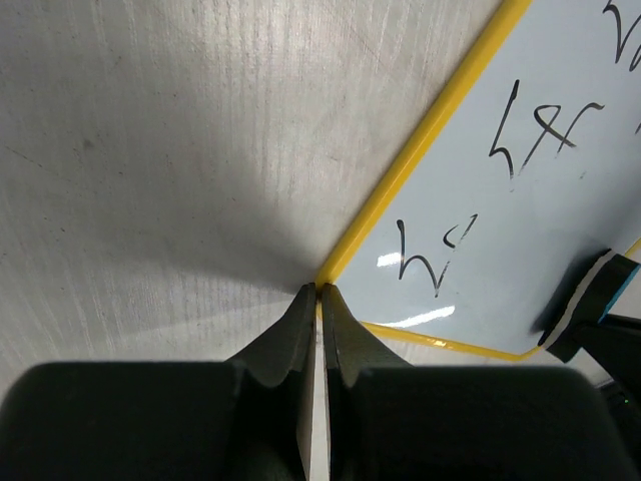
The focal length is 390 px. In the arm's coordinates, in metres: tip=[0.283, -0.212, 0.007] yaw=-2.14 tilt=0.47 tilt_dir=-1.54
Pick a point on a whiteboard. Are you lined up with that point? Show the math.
Whiteboard: pixel (526, 184)
Where the gripper would land: (316, 288)
Gap right in the picture ≈ 0.095 m
Gap up in the picture ≈ 0.026 m
Picture right, in the arm's axes = (cos(yaw), sin(yaw)) = (cos(-2.14), sin(-2.14)) = (-0.539, -0.842)
Picture up, in the arm's axes = (-sin(yaw), cos(yaw)) = (0.842, -0.539)
Move = gap right · picture right + gap up · picture up = 0.095 · (-0.539, -0.842) + 0.026 · (0.842, -0.539) = (-0.029, -0.094) m
New position = tip + move = (0.283, -0.212) + (-0.029, -0.094) = (0.254, -0.306) m
Distance to move = √((-0.029)² + (-0.094)²) = 0.098 m
Lined up (within 0.02 m)? 0.098 ≥ 0.02, so no
